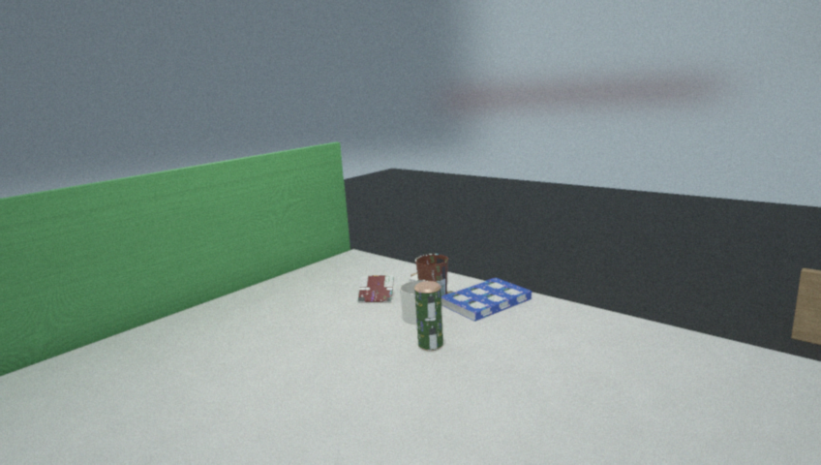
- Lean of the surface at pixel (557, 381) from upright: 90°
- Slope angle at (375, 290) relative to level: 39°
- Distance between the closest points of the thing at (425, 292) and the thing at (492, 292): 0.118 m
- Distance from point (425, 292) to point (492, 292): 0.311 m
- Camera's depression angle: 16°
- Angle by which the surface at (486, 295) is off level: 0°
